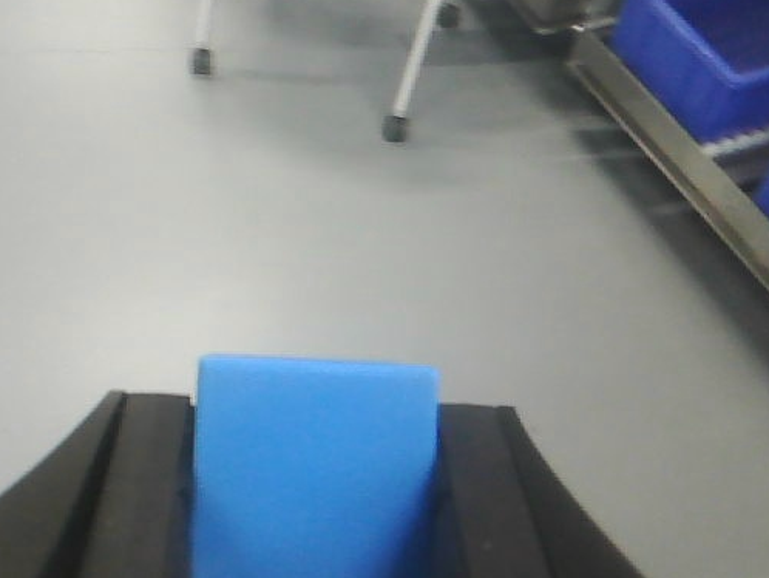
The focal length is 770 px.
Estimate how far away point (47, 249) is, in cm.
133.1
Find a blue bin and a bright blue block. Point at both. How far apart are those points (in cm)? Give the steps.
Blue bin: pixel (711, 22), depth ≈ 191.9 cm
Bright blue block: pixel (315, 452), depth ≈ 10.3 cm
Offset across the image ≈ 125.5 cm
Depth offset = 191.9 - 10.3 = 181.6 cm
Straight-line distance = sqrt(offset across the image^2 + depth offset^2) = sqrt(125.5^2 + 181.6^2) = 220.7 cm
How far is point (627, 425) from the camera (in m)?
1.429
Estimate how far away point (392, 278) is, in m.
1.348
